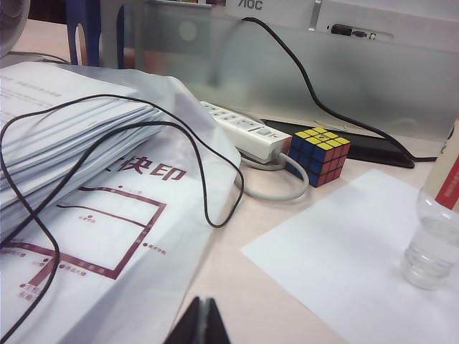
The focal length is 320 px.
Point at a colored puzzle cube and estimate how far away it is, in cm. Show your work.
Pixel: (318, 148)
Endpoints: (291, 147), (342, 165)
Size in pixels = √((342 - 291)² + (165 - 147)²) = 54 px
True size ≈ 7.6 cm
Distance = focal length × true size / size in pixels = 320 × 7.6 / 54 = 45.0 cm
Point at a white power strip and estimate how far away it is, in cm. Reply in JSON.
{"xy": [262, 142], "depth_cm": 45.0}
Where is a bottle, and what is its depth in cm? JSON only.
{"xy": [431, 257], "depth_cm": 29.2}
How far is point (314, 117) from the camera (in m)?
0.664
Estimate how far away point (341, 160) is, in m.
0.452
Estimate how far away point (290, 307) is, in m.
0.274
